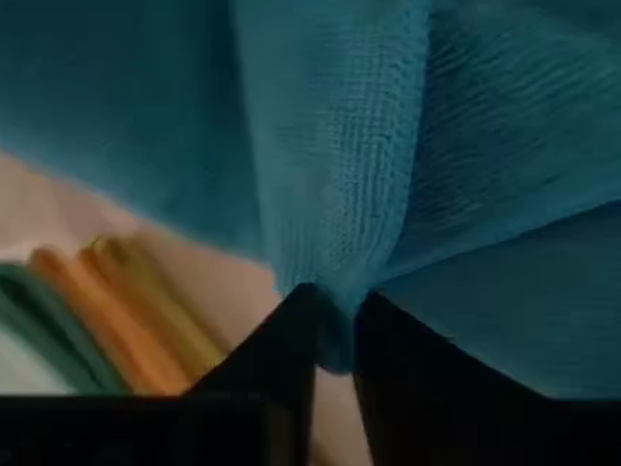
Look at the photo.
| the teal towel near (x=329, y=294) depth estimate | 10.3cm. |
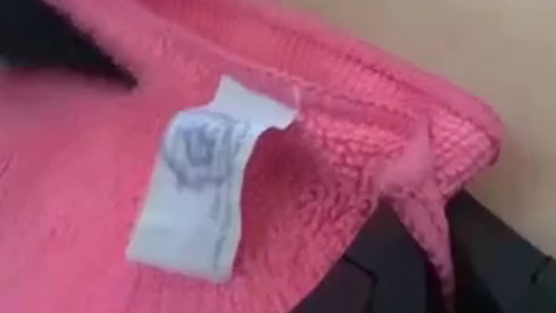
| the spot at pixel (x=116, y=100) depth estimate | 16.3cm. |
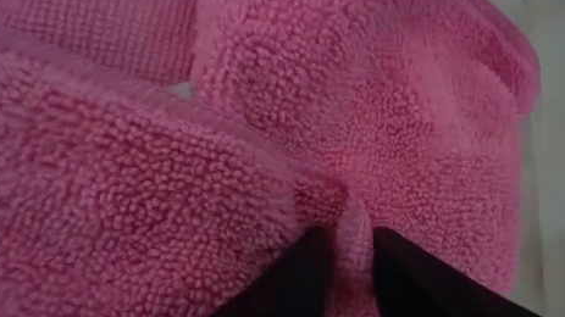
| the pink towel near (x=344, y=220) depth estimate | 10.4cm. |
